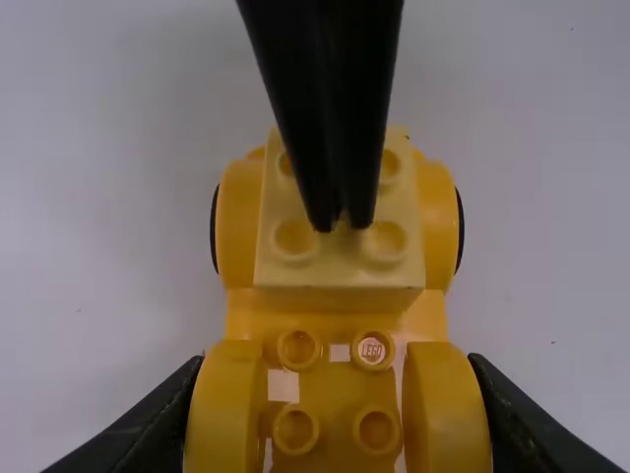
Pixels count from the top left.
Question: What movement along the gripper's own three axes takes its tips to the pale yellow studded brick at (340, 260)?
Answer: right 0.3 centimeters; up 3.6 centimeters; back 0.3 centimeters

